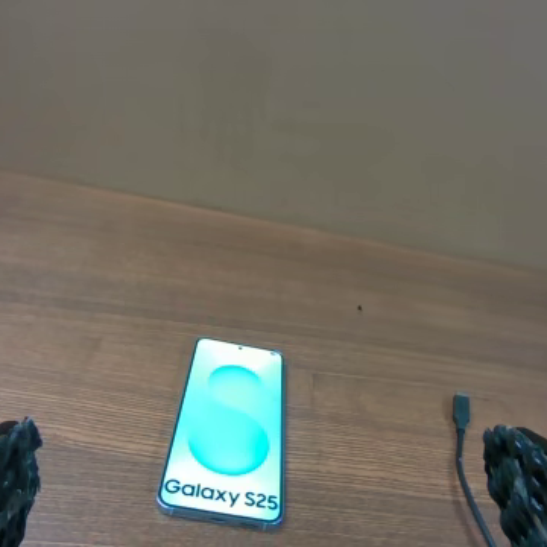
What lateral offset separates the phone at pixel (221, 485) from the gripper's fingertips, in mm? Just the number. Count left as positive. 28
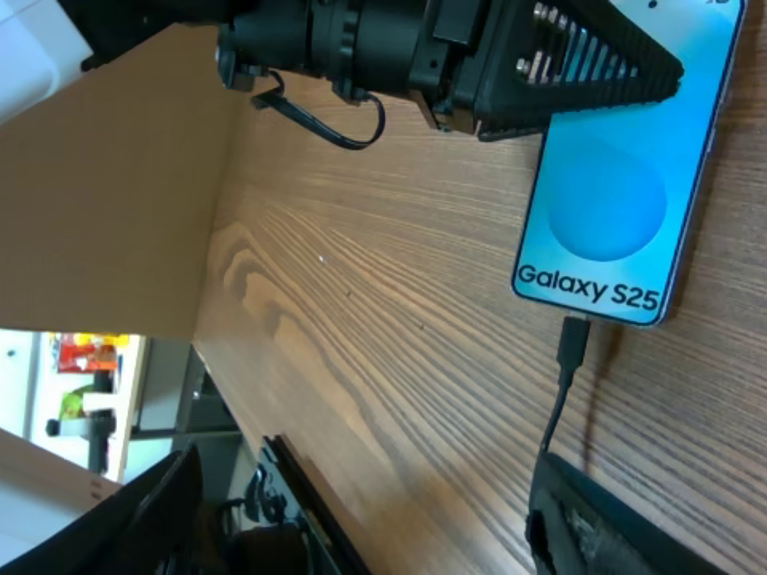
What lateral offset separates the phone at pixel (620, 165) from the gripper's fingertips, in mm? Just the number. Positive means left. -113
